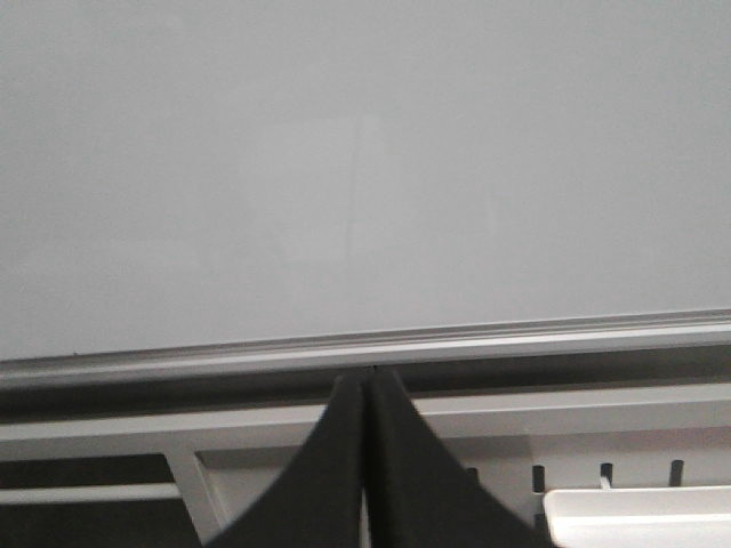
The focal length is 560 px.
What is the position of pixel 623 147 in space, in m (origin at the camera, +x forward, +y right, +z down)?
(0.247, 0.111, -0.050)

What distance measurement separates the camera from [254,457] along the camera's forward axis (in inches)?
13.94

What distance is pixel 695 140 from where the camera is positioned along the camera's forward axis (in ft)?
0.80

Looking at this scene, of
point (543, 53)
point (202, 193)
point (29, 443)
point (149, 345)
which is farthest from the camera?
point (29, 443)

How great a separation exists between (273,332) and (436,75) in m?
0.16

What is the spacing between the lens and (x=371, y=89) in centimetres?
24.6

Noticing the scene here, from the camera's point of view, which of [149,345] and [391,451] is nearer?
[391,451]

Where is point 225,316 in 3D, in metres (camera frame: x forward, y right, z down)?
(0.306, -0.079, 0.030)

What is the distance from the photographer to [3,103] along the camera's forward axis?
0.868 ft

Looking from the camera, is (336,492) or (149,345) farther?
(149,345)

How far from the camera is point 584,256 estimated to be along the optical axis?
0.27 meters

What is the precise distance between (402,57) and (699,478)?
11.76 inches

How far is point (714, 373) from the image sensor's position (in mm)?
298

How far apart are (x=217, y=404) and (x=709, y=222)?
284 millimetres

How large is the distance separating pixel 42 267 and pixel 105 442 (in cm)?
12.0

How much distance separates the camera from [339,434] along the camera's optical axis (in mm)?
87

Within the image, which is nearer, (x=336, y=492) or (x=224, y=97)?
(x=336, y=492)

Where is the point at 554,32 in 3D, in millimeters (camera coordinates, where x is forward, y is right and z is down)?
(229, 75, -93)

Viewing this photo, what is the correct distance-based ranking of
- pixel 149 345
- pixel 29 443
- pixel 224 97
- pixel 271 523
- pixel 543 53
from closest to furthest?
pixel 271 523 < pixel 543 53 < pixel 224 97 < pixel 149 345 < pixel 29 443

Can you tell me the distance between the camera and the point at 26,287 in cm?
30.9

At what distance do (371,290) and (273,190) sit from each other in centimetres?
7.1

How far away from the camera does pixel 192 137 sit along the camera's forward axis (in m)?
0.26

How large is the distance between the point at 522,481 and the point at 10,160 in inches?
13.17
